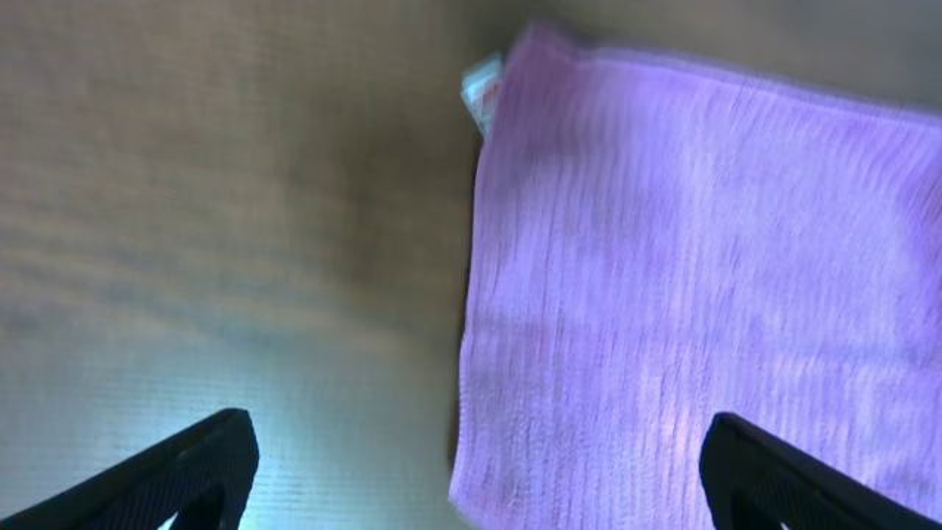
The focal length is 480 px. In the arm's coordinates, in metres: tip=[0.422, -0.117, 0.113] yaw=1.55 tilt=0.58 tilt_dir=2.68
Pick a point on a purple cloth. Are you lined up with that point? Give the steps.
Purple cloth: at (708, 251)
Where the gripper would land: (397, 357)
Offset right in the image ≈ 0.162 m
Offset up in the image ≈ 0.053 m
Image right, in the arm's axes = (cos(yaw), sin(yaw)) = (cos(1.55), sin(1.55)) = (0.021, 1.000)
Image up, in the arm's axes = (-sin(yaw), cos(yaw)) = (-1.000, 0.021)
Move = offset right · image right + offset up · image up = 0.162 · (0.021, 1.000) + 0.053 · (-1.000, 0.021) = (-0.050, 0.163) m
Target = tip + move = (0.422, -0.117) + (-0.050, 0.163) = (0.372, 0.046) m
Distance to move = √((-0.050)² + 0.163²) = 0.170 m
Lined up (within 0.02 m)? 0.170 ≥ 0.02, so no
